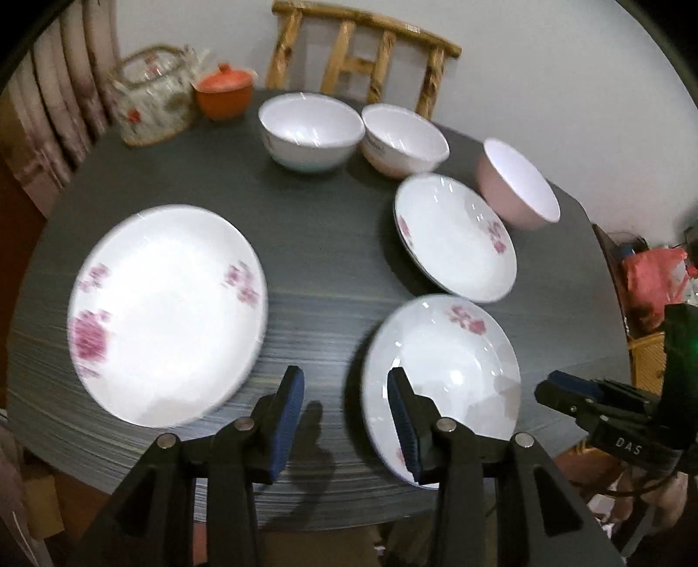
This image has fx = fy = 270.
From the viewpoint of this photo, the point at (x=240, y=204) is 10 in away.
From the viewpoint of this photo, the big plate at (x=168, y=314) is 7 in away.
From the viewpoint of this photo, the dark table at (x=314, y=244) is 10 in away.
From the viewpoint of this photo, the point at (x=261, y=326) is 7 in away.
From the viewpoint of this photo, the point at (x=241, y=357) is 7 in away.
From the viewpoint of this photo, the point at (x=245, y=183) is 10 in away.
